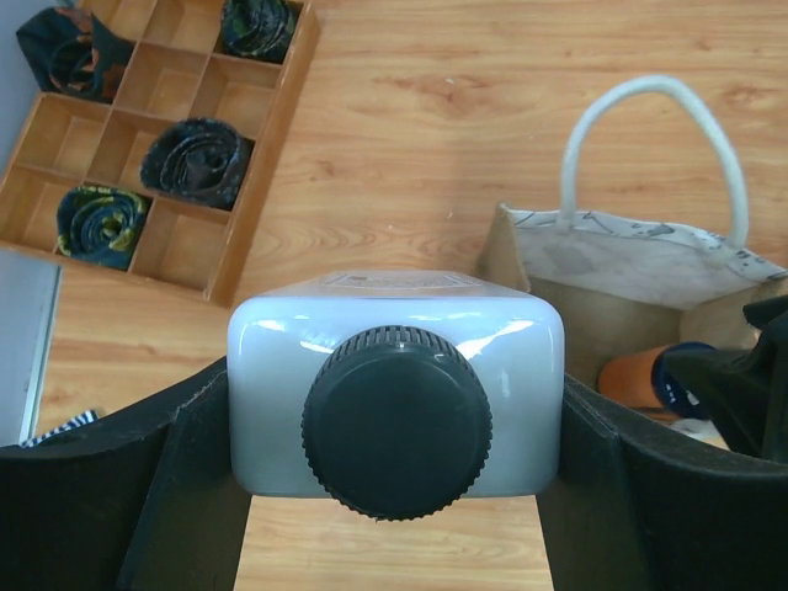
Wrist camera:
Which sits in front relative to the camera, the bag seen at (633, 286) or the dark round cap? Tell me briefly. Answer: The dark round cap is the nearer one.
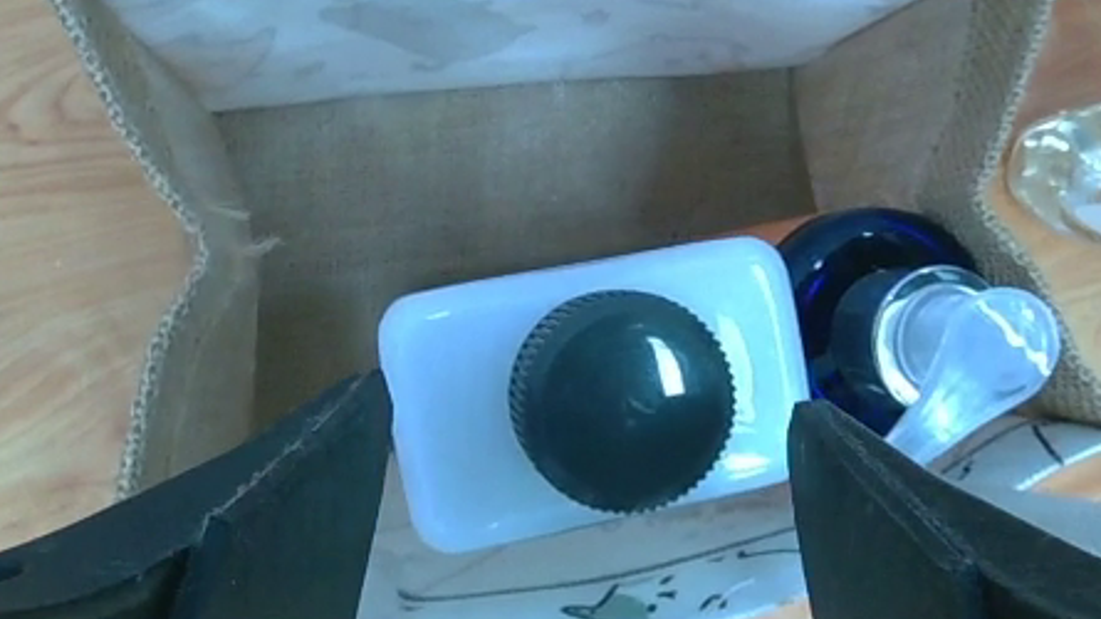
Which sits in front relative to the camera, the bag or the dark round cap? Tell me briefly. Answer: The dark round cap is the nearer one.
